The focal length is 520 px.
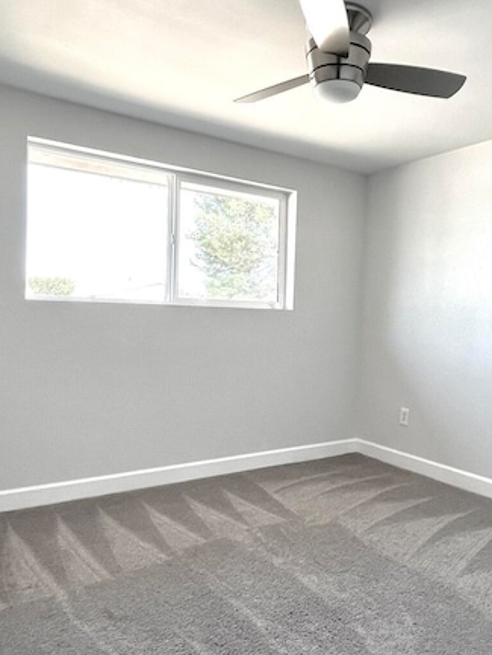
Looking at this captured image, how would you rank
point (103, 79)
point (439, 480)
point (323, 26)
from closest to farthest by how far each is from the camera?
point (323, 26)
point (103, 79)
point (439, 480)

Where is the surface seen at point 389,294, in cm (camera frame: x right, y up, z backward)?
(119, 26, -419)

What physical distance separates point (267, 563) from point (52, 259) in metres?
2.15

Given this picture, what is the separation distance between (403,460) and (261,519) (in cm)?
151

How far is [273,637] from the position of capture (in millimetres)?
1879

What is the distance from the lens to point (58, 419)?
3241 mm

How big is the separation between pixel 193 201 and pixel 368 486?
234 centimetres

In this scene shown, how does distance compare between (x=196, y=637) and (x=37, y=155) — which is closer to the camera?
(x=196, y=637)

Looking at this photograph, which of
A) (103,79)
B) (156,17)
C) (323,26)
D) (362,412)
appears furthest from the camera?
(362,412)

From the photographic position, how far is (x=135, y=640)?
187 cm

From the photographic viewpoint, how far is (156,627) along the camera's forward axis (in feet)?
6.40

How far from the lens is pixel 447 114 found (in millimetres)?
2975

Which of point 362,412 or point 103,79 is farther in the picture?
point 362,412

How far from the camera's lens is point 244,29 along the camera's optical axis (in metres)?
2.27

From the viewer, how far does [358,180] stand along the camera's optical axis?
14.3 ft

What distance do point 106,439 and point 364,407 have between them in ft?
7.09

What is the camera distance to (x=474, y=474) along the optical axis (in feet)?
11.3

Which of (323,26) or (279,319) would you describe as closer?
(323,26)

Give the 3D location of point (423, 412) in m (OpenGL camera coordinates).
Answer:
(1.36, -0.65, -3.85)

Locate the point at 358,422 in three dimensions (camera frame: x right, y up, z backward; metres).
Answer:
(0.99, -0.84, -4.45)

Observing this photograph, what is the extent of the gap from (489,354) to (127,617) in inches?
106

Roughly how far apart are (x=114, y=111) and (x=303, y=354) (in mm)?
2170

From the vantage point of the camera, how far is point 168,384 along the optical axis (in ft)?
11.8
